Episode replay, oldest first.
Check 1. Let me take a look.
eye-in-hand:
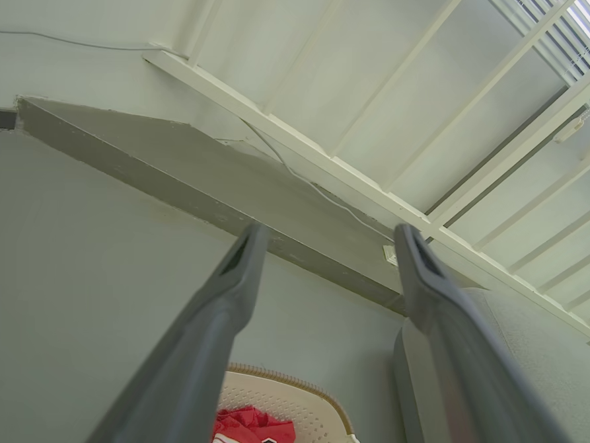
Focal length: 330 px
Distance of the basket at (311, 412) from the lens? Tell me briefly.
That's 51.1 centimeters.
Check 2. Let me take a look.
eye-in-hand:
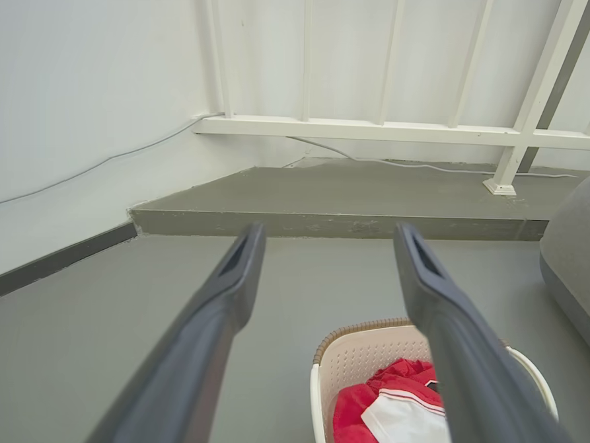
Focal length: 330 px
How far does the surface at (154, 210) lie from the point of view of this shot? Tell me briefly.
It's about 81.4 centimeters away.
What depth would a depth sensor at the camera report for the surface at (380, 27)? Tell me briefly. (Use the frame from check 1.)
84.3 centimeters or so.
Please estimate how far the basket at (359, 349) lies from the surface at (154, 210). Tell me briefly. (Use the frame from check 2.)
Estimated: 59.8 centimeters.
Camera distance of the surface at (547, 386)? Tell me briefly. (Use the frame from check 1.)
Estimated at 48.7 centimeters.
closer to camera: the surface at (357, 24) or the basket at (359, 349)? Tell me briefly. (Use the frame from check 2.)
The basket at (359, 349) is closer to the camera.
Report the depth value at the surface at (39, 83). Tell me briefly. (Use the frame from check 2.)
I'd estimate 57.3 centimeters.
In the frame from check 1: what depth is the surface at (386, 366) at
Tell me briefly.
79.8 centimeters.
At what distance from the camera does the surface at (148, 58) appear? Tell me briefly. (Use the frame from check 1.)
About 70.0 centimeters.
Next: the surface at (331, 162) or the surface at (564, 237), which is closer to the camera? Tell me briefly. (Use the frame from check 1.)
The surface at (331, 162) is in front.
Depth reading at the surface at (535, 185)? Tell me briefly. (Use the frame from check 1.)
It's roughly 101.8 centimeters from the lens.
